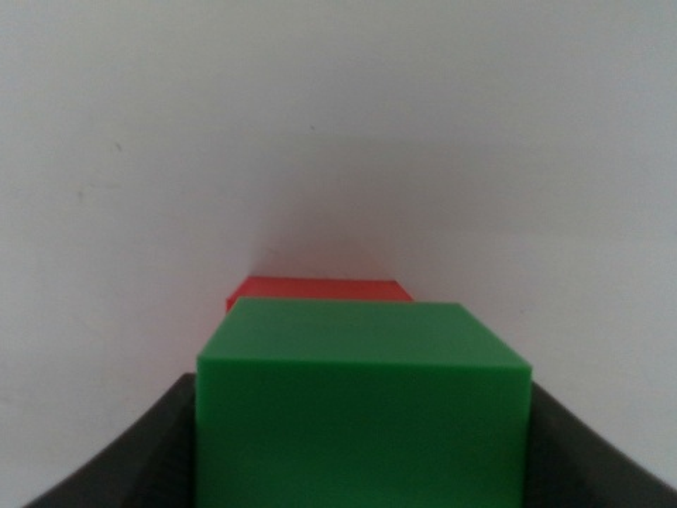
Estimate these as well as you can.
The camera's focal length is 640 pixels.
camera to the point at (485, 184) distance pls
8.1 inches
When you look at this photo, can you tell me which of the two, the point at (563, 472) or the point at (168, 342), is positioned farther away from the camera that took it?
the point at (168, 342)
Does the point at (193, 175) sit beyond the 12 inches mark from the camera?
no
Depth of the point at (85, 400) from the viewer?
7.8 inches
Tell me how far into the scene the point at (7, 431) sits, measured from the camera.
7.8 inches
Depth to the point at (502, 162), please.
8.1 inches
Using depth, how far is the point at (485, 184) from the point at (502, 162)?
0.3 inches
